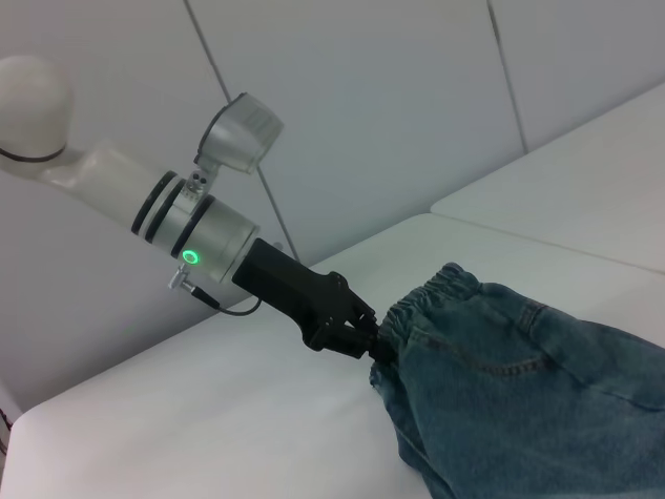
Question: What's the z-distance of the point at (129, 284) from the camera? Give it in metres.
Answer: around 0.808 m

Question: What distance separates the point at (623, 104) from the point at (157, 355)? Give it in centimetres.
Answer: around 80.5 cm

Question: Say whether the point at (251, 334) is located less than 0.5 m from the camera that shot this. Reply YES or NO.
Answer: NO

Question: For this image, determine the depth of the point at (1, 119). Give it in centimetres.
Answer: around 41.9 cm

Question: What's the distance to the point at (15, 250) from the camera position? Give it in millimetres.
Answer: around 745 mm

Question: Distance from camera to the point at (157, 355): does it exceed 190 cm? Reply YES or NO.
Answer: NO

